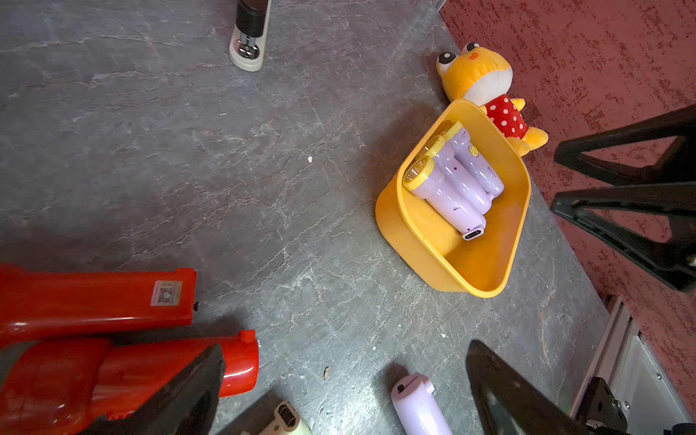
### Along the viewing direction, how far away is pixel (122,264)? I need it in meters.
0.182

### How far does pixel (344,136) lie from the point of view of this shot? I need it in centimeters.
31.6

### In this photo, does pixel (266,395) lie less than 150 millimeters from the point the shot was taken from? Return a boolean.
false

